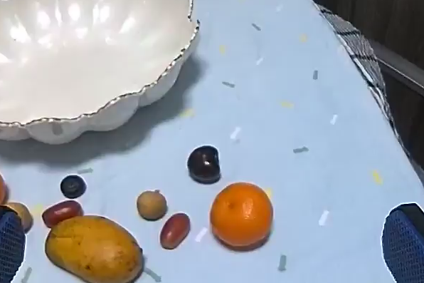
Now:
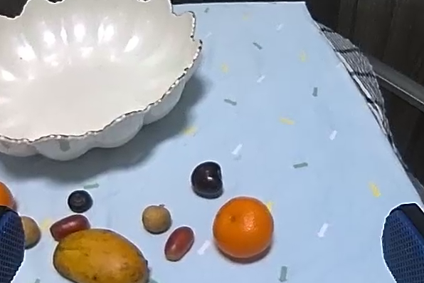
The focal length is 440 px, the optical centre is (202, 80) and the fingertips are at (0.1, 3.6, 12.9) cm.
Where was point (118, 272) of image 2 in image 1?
[112, 261]
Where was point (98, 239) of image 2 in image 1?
[91, 226]
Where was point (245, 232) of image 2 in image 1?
[243, 219]
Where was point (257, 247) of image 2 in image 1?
[255, 234]
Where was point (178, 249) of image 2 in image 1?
[174, 236]
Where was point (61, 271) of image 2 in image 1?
[54, 260]
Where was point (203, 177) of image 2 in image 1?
[199, 162]
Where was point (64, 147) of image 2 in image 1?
[57, 130]
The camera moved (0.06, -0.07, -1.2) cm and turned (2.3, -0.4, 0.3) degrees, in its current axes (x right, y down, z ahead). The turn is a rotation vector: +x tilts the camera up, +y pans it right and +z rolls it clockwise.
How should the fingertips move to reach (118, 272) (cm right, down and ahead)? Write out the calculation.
Match in image 1: (112, 261)
Lens distortion: too large to triangulate
Estimated depth: about 27.9 cm
Right of the camera: about -5.8 cm
Down from the camera: about 13.2 cm
From the fingertips = (right, down, depth) - fingertips = (-5.8, 13.2, 27.9) - (0.1, 3.6, 12.9) = (-5.9, 9.6, 15.0) cm
Between the fingers? no
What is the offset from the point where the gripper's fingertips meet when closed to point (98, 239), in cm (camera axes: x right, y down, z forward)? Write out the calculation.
Match in image 1: (91, 226)
Lens distortion: too large to triangulate
Estimated depth: about 30.1 cm
Right of the camera: about -7.6 cm
Down from the camera: about 11.6 cm
From the fingertips = (right, down, depth) - fingertips = (-7.6, 11.6, 30.1) - (0.1, 3.6, 12.9) = (-7.7, 8.0, 17.2) cm
Between the fingers? no
